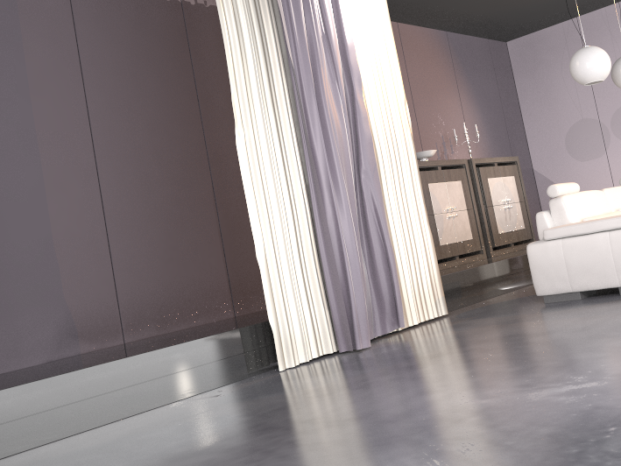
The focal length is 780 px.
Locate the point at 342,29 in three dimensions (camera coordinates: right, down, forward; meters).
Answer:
(0.22, -1.45, 5.46)

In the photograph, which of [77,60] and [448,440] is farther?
[77,60]

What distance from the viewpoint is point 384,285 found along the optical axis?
5.39 m

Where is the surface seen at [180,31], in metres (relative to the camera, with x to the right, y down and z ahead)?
(-1.03, -1.60, 6.09)

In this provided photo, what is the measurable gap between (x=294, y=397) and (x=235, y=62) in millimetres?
2198

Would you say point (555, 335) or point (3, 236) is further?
point (3, 236)

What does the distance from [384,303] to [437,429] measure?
279 cm

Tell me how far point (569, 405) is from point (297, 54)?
3.20 m

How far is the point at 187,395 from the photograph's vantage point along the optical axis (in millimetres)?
4392

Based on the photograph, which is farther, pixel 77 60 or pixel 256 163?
pixel 77 60

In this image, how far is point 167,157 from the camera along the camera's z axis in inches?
229

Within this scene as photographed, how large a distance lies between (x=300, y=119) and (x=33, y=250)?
1.88m

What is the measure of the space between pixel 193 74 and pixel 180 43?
0.26 metres

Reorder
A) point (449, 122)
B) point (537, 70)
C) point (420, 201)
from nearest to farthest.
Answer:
point (420, 201) < point (449, 122) < point (537, 70)

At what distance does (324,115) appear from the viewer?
5.12m

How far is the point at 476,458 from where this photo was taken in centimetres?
219

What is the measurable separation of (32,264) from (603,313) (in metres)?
3.50

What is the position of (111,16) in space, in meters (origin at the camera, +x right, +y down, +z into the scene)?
(-1.45, -1.59, 5.63)

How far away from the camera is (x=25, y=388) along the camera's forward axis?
3.74 m

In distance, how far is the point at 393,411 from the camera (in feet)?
9.89

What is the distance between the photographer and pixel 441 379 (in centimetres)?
347

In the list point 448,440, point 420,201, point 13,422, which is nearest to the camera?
point 448,440

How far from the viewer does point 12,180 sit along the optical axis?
4.91m
